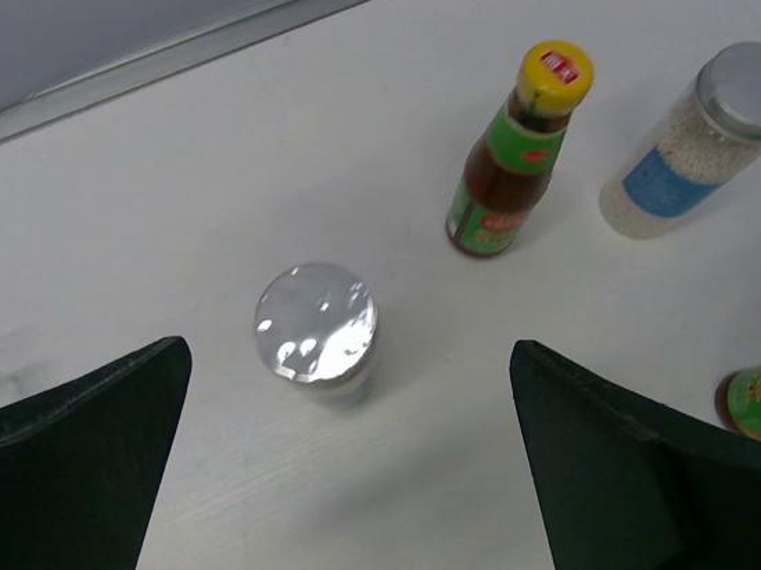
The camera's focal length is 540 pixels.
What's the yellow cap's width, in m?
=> I'd say 0.032 meters.
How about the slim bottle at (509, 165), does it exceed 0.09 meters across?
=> no
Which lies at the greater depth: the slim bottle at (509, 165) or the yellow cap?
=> The slim bottle lies farther out.
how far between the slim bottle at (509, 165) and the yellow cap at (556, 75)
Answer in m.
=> 0.062 meters
